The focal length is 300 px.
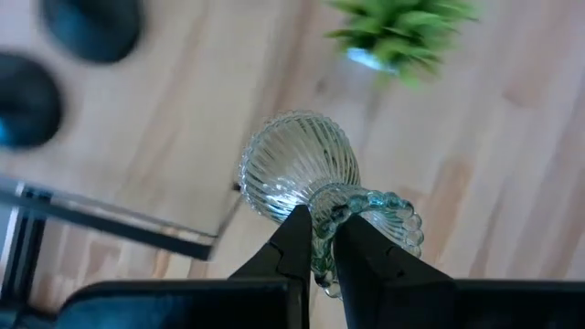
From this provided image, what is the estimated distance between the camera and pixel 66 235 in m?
0.360

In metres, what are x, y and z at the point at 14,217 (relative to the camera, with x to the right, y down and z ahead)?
(-0.333, 0.060, 0.348)

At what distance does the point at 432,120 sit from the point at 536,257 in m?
0.229

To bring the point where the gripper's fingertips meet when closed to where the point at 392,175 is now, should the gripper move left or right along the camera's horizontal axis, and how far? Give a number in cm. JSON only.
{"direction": "right", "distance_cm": 11.0}

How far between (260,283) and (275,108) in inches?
12.83

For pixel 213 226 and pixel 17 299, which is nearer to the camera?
pixel 213 226

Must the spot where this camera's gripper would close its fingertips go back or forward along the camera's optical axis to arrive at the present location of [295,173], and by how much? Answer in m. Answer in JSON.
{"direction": "forward", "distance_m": 0.039}

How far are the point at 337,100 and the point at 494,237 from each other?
0.873 feet

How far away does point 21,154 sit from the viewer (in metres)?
0.204

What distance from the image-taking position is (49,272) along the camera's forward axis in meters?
0.364

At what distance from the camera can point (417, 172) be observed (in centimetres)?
36.4

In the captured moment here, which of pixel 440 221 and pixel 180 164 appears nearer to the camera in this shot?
pixel 180 164

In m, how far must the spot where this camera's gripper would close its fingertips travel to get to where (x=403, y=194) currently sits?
0.286

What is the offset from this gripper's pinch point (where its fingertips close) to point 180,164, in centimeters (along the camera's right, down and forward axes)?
(-9.1, -2.1, 9.8)

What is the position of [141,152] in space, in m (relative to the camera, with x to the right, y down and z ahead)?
(-0.107, -0.011, 0.206)

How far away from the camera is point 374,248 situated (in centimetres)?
7.2

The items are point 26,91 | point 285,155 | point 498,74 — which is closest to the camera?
point 285,155

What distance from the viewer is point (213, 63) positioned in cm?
20.1

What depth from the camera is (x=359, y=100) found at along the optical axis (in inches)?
13.86

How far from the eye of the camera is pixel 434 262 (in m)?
0.377

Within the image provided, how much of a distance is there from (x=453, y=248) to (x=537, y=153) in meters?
0.157

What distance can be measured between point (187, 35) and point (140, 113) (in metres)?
0.063

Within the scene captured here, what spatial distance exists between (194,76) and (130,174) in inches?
3.23

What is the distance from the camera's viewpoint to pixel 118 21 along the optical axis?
7.37 inches

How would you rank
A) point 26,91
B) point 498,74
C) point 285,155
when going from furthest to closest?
point 498,74 → point 26,91 → point 285,155

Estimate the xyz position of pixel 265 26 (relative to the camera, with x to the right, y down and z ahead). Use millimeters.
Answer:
(-20, -96, 200)

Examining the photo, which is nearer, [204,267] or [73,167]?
[73,167]
